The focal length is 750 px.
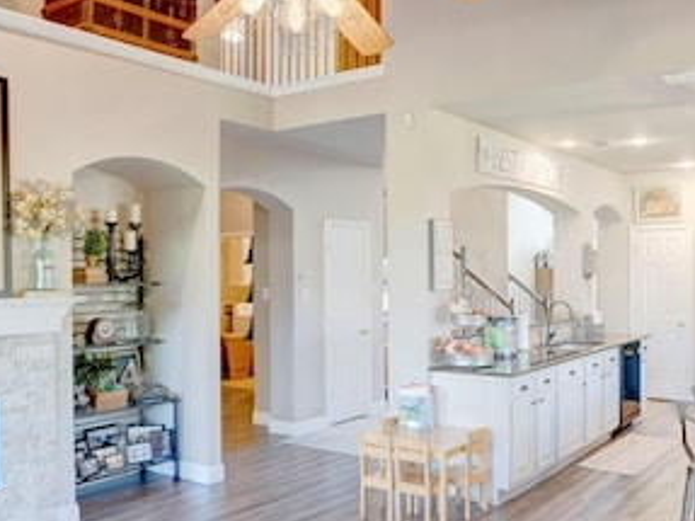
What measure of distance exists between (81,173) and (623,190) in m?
5.89

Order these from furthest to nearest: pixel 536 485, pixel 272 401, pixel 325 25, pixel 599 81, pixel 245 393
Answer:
1. pixel 245 393
2. pixel 272 401
3. pixel 325 25
4. pixel 536 485
5. pixel 599 81

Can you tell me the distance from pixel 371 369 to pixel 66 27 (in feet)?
15.6

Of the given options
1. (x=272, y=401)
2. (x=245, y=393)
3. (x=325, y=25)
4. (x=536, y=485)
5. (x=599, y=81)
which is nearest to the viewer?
(x=599, y=81)

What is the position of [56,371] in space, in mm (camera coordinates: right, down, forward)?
(-1818, 709, 4994)

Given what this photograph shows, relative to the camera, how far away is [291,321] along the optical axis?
297 inches

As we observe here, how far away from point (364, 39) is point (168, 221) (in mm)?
3039

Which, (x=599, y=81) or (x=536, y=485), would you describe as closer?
(x=599, y=81)

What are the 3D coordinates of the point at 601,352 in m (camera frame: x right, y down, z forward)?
(2.27, 0.82, 6.40)

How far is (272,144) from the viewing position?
7179 millimetres

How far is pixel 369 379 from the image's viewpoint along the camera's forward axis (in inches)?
326

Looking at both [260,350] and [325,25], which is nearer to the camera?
[325,25]

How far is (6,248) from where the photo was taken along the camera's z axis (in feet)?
15.9

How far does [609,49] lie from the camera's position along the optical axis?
449 centimetres

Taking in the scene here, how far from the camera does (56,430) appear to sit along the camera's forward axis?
16.3 feet

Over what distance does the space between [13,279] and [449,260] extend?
2888mm

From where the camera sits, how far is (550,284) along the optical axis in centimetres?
866

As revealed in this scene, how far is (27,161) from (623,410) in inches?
214

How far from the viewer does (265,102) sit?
20.7ft

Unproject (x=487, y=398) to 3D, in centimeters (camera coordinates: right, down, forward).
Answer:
(98, 95, 507)

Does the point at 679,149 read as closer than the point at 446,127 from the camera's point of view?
No

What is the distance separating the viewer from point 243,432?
7.74 m

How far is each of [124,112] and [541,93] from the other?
286cm
